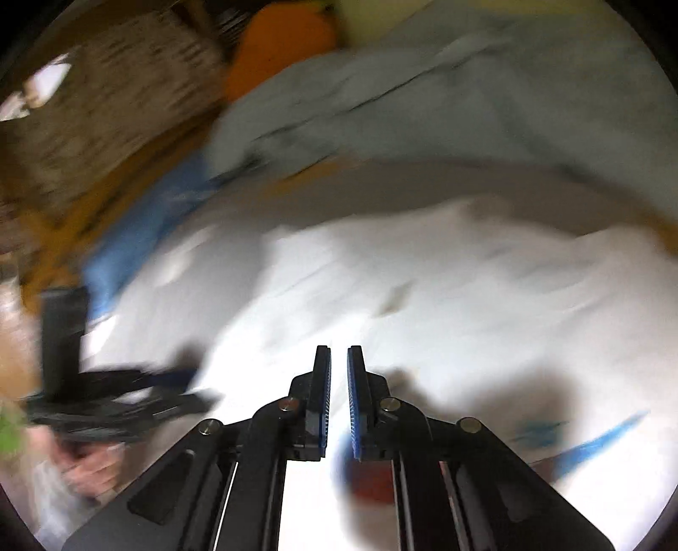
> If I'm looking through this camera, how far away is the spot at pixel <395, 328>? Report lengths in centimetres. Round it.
18 centimetres
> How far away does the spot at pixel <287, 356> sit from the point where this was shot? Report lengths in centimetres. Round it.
19 centimetres
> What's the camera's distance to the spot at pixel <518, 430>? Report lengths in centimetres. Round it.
11 centimetres
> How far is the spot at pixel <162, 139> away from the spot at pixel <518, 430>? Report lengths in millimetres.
1064 millimetres
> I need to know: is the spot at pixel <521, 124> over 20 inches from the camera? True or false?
False
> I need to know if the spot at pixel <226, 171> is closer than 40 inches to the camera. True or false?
True
